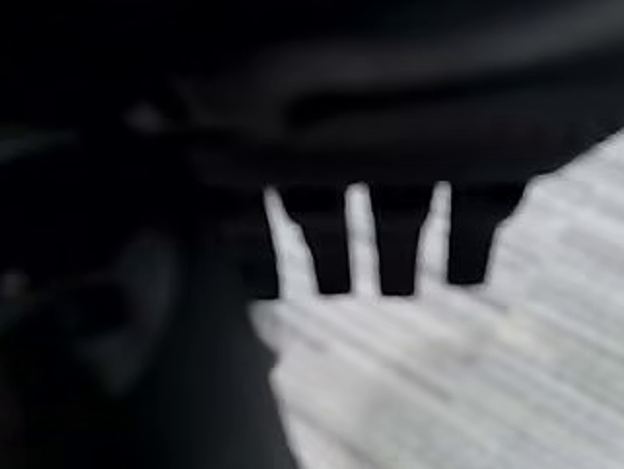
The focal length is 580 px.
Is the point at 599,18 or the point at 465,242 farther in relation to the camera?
the point at 465,242

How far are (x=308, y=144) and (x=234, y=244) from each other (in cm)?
2.5

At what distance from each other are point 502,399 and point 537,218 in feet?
0.75

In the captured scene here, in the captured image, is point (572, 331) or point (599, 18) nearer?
point (599, 18)

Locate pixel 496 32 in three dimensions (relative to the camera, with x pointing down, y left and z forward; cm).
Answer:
(-1.9, -1.7, 5.4)

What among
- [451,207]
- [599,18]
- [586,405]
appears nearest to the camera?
[599,18]

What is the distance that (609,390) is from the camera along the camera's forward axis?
55.3 centimetres

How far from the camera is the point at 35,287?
0.225 feet

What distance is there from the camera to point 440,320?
64.6 cm

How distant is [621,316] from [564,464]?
0.575 ft

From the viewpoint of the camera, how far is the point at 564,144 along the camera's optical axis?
0.214 feet

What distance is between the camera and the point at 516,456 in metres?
0.55

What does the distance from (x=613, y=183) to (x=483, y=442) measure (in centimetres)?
35.5

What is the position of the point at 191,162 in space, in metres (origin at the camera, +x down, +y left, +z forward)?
(-0.008, 0.013, 0.070)

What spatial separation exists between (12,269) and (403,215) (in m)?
0.06

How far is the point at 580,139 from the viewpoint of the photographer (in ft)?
0.21

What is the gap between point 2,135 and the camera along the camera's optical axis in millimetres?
69

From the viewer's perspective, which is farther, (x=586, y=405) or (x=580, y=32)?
(x=586, y=405)

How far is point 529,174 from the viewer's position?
7.0 cm

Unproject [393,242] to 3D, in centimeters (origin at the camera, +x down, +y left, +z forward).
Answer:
(0.1, -1.6, 11.3)

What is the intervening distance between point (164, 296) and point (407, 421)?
22.57 inches

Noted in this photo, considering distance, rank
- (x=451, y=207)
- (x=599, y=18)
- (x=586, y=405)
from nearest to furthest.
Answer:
(x=599, y=18), (x=451, y=207), (x=586, y=405)

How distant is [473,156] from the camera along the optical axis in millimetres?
67
